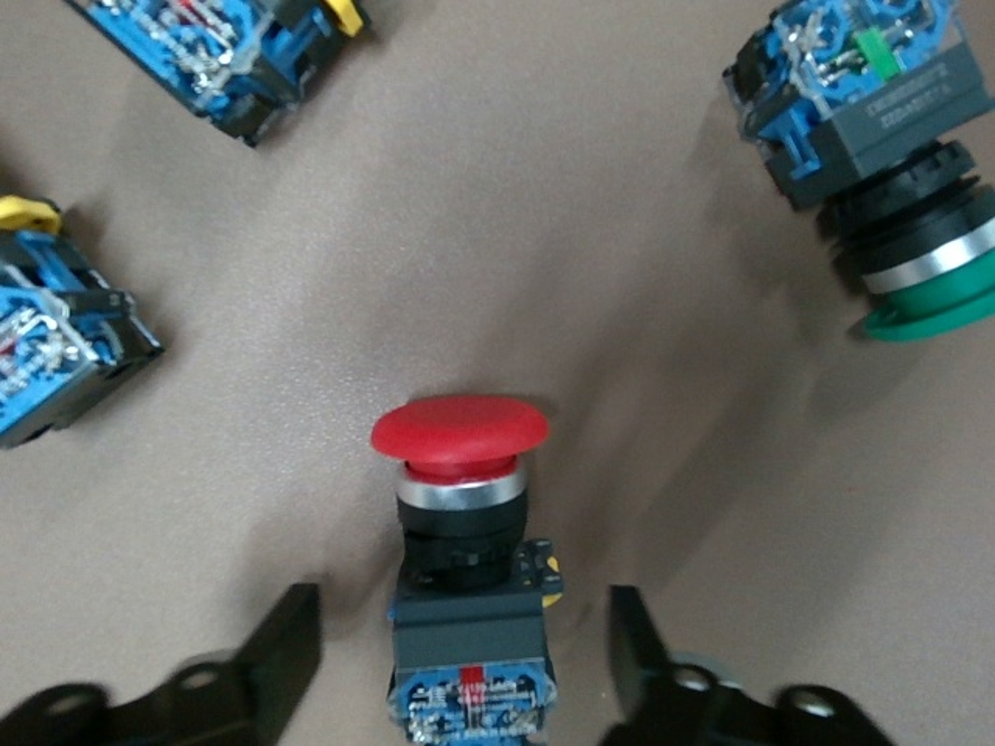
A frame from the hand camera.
> Is the red-capped button less than 5 centimetres from where the fingers end?
A. No
B. Yes
A. No
